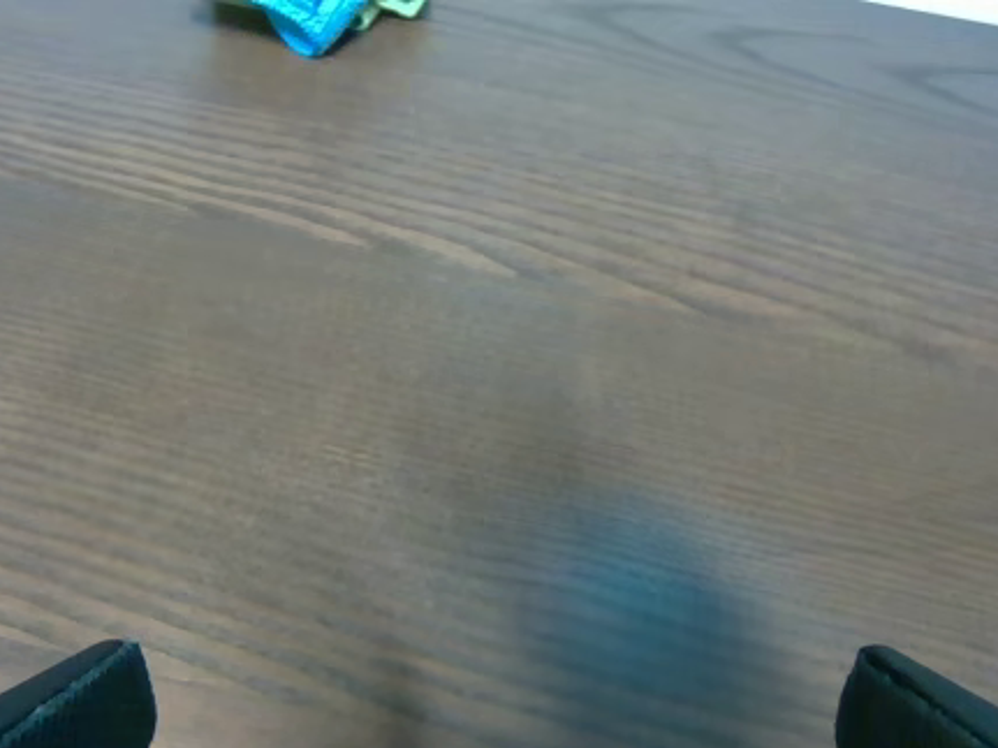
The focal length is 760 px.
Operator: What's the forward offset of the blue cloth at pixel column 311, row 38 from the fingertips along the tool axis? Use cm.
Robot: Around 35.1 cm.
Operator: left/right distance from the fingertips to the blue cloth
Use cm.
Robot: Left by 9.0 cm.
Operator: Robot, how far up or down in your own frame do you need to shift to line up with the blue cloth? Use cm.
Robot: Up by 7.9 cm.
